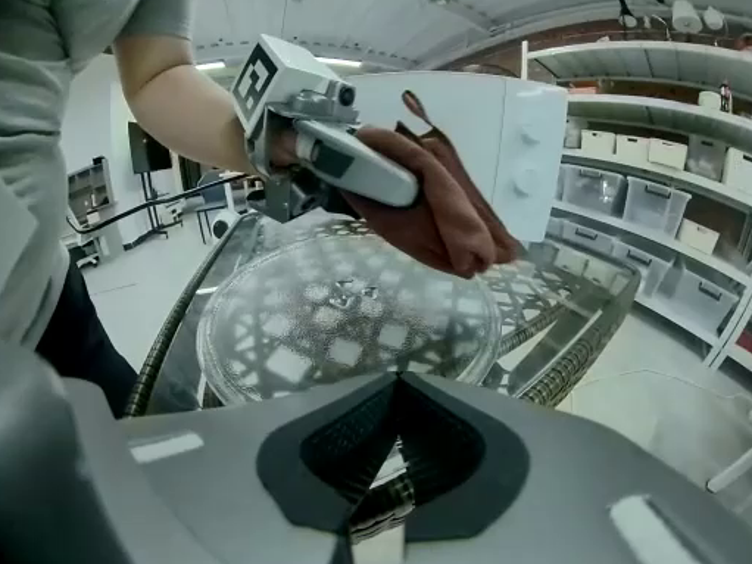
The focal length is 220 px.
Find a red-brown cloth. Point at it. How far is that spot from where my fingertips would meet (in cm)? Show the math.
Where the fingertips would meet: pixel (388, 367), depth ≈ 10.7 cm
Red-brown cloth: pixel (452, 231), depth ≈ 13.1 cm
Forward = object depth - fingertip depth = 13.1 - 10.7 = 2.4 cm
Right of the fingertips ≈ 3.7 cm
Down from the fingertips ≈ -7.2 cm
Total distance = √(forward² + right² + down²) = √(2.4² + 3.7² + (-7.2)²) = 8.4 cm
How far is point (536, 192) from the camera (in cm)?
29.4
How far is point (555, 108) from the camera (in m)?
0.24
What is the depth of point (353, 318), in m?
0.18
